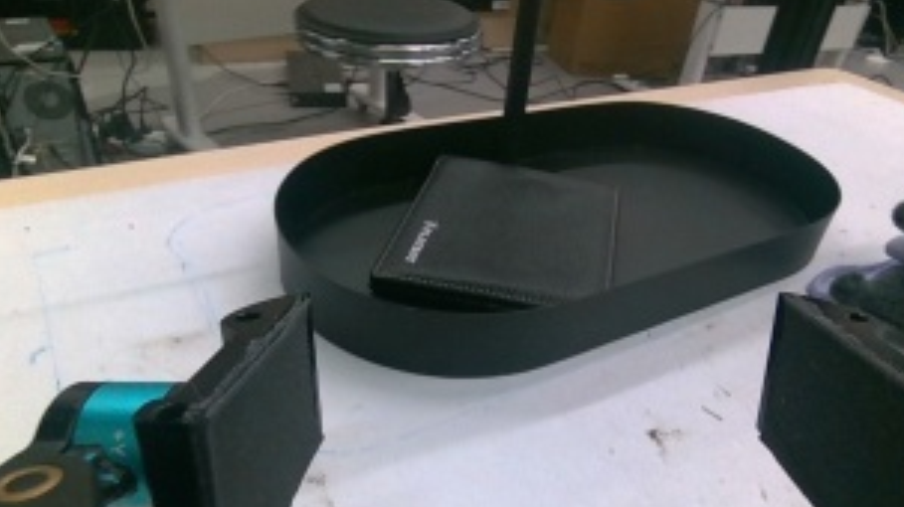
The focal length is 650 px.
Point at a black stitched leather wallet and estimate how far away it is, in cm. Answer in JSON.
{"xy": [502, 240], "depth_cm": 28.8}
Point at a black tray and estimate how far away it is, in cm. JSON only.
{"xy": [726, 195], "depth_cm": 38.0}
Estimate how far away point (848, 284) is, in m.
0.28
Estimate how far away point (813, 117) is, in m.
0.51
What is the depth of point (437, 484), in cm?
20.2
